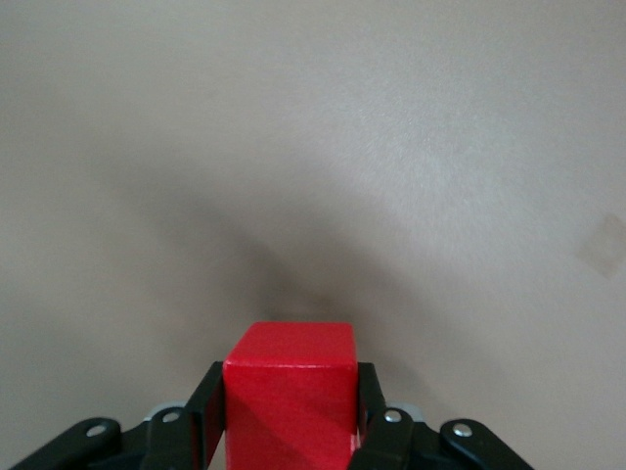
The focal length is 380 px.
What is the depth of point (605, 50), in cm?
18.9
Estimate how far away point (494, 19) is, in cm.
19.3
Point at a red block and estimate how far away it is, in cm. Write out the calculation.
Position in the image: (290, 372)
Opposite edges: (226, 396), (356, 396)
Span in the image = 356 - 226 = 130 px
Physical span: about 4.7 cm
Depth = focal length * physical span / span in the image = 380 * 4.7 / 130 = 13.7 cm
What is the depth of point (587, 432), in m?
0.215
